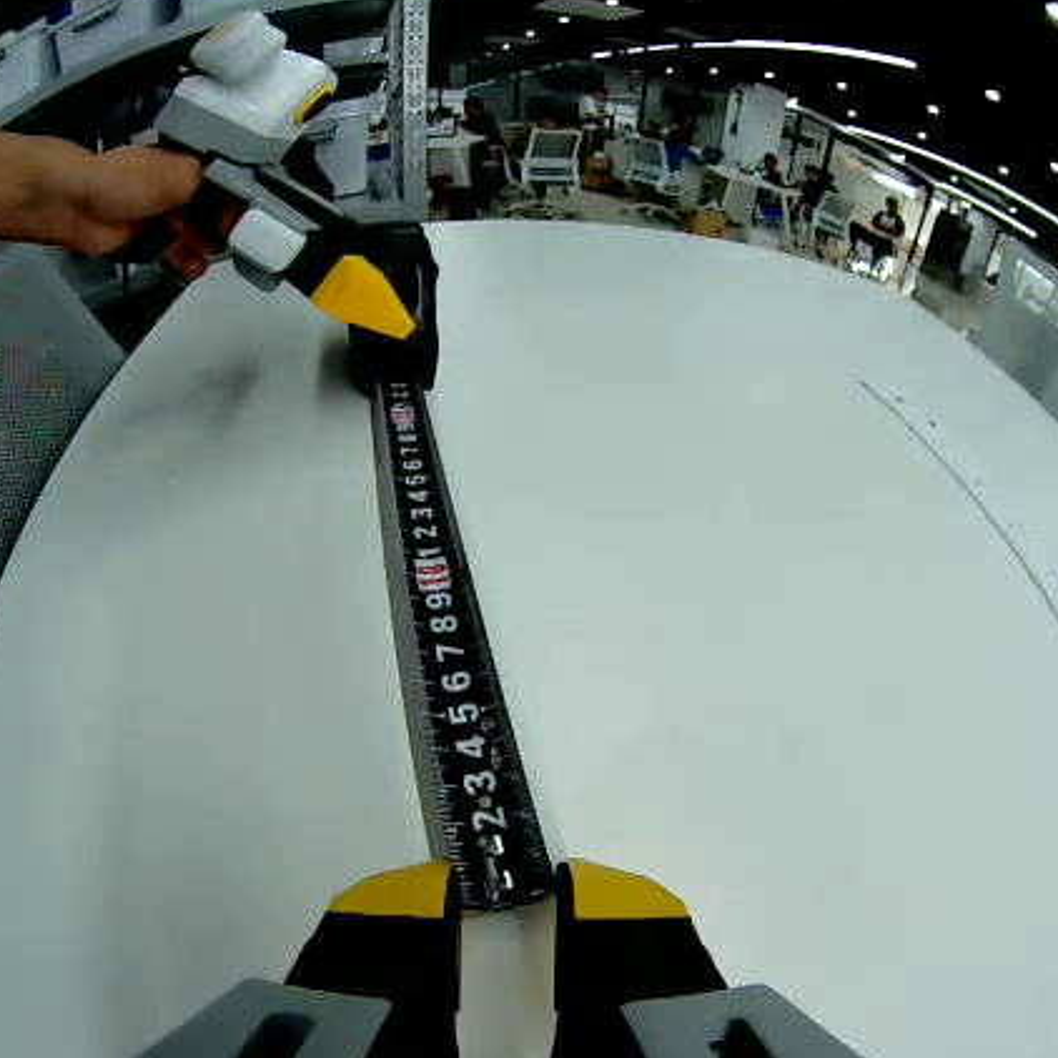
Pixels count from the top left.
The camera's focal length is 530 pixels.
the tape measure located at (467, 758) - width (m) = 0.024
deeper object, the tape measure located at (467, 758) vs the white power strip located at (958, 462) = white power strip
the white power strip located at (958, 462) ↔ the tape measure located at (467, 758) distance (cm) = 40.8
